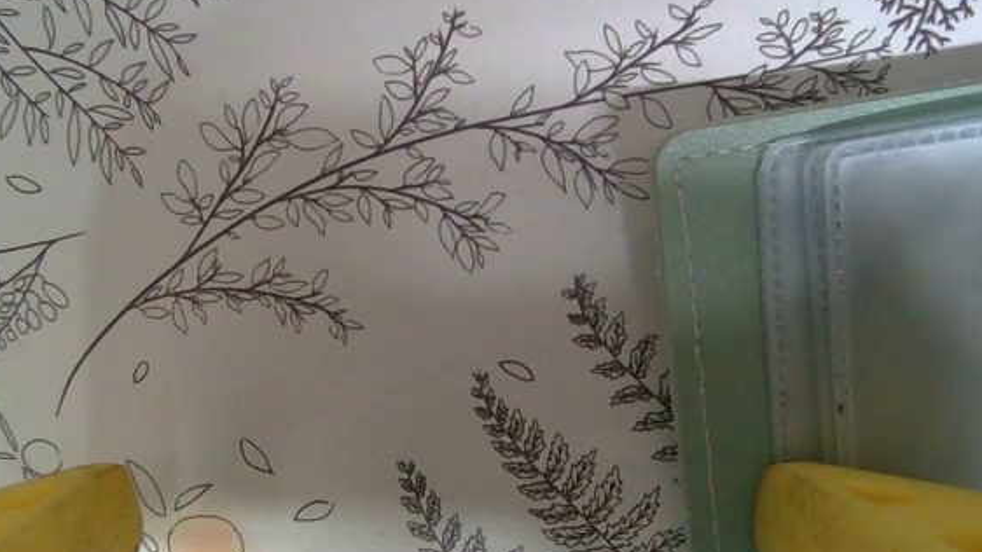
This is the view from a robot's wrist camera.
**fingertips—the small sage-green card holder seen at (x=841, y=262) distance, in cm?**
5.7 centimeters

